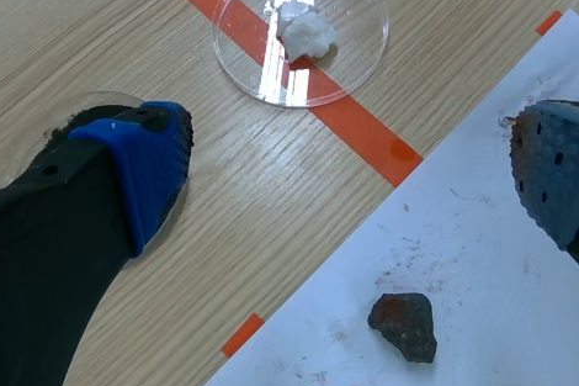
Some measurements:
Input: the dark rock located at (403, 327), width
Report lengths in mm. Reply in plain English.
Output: The breadth of the dark rock located at (403, 327) is about 23 mm.
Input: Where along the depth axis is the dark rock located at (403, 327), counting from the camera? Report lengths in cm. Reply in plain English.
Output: In this image, the depth of the dark rock located at (403, 327) is roughly 18.3 cm.
